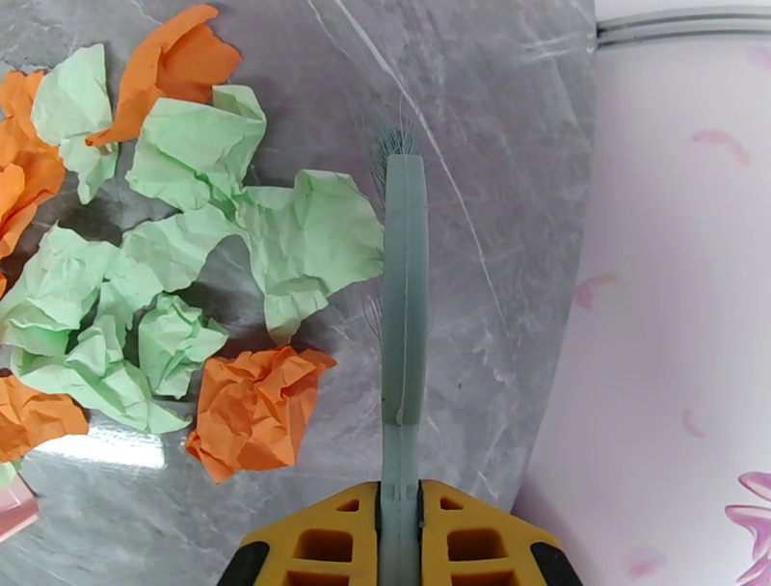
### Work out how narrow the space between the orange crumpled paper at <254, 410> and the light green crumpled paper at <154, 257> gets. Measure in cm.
3.9 centimetres.

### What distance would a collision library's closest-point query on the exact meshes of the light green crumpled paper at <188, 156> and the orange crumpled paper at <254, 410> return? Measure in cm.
7.3 centimetres.

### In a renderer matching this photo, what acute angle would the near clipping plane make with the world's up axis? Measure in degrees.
56 degrees.

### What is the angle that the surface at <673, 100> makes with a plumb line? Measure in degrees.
3 degrees.

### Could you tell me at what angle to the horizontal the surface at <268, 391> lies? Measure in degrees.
45 degrees.

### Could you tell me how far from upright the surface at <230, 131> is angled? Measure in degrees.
67 degrees.

